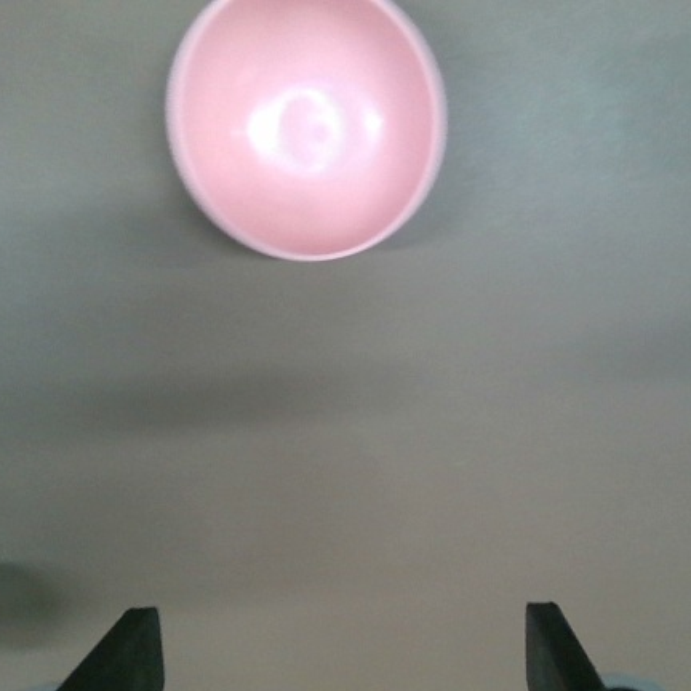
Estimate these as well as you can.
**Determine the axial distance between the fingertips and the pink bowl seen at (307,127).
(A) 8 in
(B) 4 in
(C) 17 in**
A

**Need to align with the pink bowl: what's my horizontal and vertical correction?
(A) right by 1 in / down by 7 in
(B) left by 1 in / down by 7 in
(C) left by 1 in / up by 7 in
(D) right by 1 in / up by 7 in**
C

